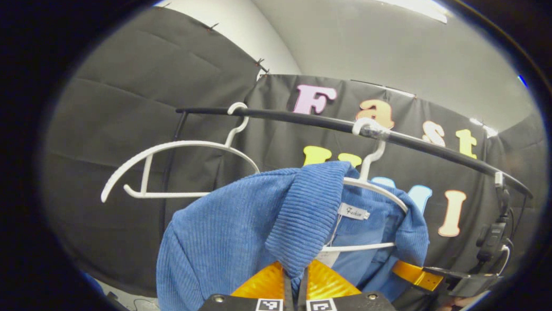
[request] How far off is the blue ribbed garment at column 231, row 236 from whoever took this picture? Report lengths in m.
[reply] From where the picture was taken, the blue ribbed garment at column 231, row 236 is about 0.142 metres away.
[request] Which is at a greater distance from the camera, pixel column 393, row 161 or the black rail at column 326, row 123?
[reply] Of pixel column 393, row 161 and the black rail at column 326, row 123, the camera is farther from pixel column 393, row 161.
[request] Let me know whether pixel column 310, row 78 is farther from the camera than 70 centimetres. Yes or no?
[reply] yes
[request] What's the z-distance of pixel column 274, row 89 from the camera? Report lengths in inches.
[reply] The depth of pixel column 274, row 89 is 50.9 inches.
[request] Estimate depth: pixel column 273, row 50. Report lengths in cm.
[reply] Looking through the camera, pixel column 273, row 50 is about 206.0 centimetres away.
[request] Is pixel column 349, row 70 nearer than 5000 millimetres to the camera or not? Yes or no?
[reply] yes
